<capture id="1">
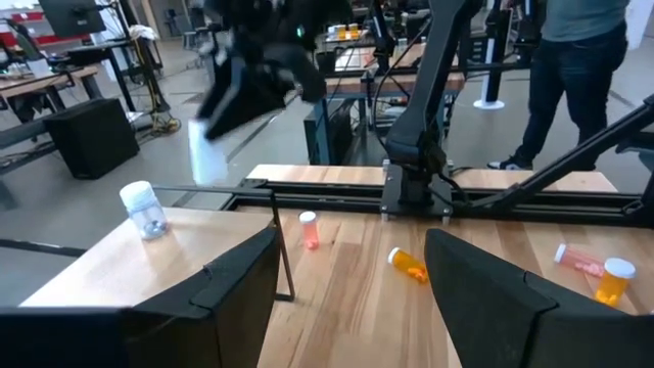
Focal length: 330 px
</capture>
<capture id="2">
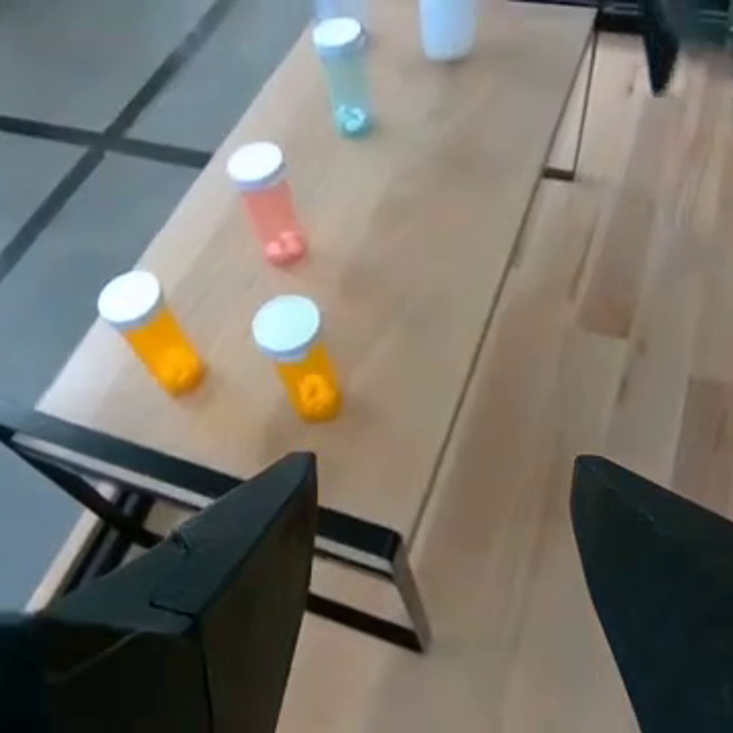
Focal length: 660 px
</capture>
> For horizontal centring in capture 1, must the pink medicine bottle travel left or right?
left
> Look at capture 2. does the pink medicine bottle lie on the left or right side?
left
